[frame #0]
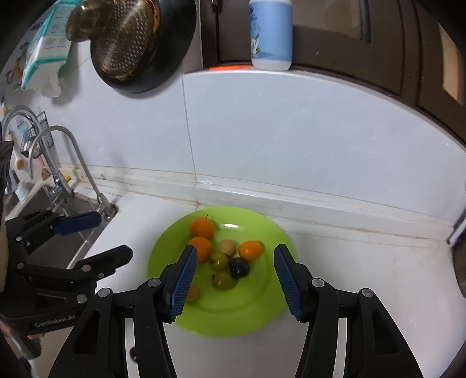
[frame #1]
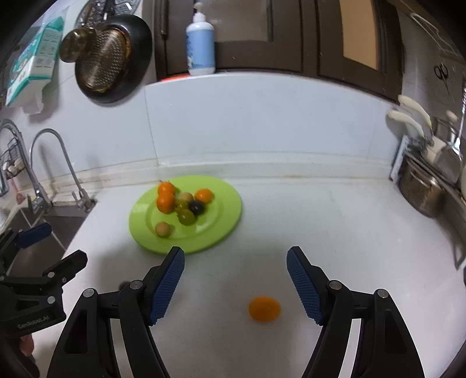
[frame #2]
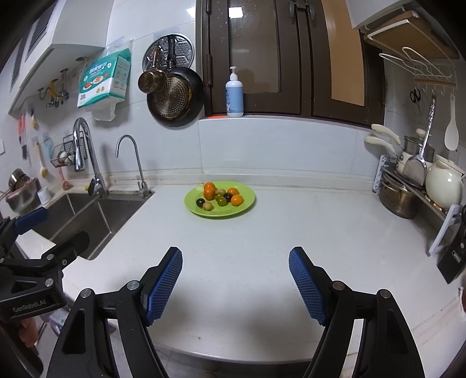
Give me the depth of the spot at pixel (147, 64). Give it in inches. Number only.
18.5
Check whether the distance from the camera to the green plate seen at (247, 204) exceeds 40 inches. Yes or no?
No.
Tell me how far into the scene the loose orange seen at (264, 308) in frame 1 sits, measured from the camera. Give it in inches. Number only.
6.8
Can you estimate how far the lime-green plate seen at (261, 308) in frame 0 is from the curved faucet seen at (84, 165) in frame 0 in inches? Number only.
16.0
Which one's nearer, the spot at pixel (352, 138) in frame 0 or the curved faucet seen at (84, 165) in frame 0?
spot at pixel (352, 138) in frame 0
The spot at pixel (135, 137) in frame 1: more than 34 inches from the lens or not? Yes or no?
No.
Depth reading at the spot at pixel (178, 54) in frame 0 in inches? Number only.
6.9
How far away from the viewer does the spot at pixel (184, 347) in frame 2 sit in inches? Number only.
7.6
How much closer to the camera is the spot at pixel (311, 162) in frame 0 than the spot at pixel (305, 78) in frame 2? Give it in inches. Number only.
9.9
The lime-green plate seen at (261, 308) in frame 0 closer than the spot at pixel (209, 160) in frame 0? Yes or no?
Yes.
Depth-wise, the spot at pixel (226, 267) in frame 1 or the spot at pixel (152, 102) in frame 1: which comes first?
spot at pixel (226, 267) in frame 1
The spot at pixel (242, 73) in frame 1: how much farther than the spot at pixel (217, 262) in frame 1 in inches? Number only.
2.2
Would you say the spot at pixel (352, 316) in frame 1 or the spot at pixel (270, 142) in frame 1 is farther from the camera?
spot at pixel (270, 142) in frame 1
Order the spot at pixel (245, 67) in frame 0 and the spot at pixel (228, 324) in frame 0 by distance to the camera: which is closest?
spot at pixel (228, 324) in frame 0
